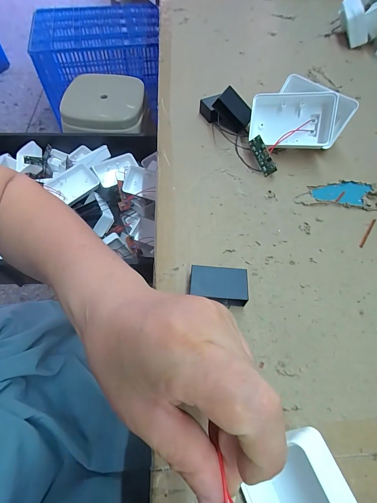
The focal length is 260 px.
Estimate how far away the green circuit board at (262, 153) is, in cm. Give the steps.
Opposite edges: (253, 138), (272, 174)
Actual span ≈ 4.5 cm
Apparent span = sqrt((272 - 253)^2 + (174 - 138)^2) = 41 px
Distance from the camera = focal length * actual span / apparent span = 260 * 4.5 / 41 = 28.5 cm
